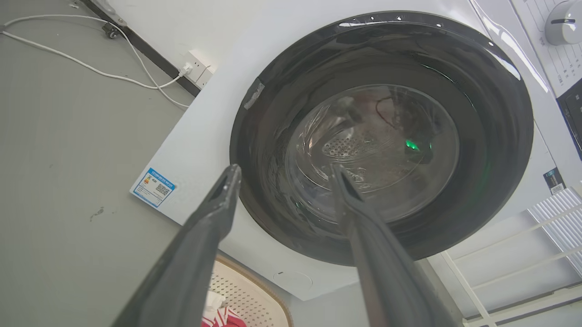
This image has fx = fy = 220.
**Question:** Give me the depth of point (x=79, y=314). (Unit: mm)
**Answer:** 372mm

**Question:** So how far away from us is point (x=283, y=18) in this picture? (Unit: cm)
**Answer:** 31.4cm

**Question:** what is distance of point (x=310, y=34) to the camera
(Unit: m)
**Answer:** 0.304m

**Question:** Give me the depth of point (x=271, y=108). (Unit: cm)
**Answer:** 36.4cm

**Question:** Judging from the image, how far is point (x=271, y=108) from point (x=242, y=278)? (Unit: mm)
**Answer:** 392mm

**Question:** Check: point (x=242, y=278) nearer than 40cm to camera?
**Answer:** no

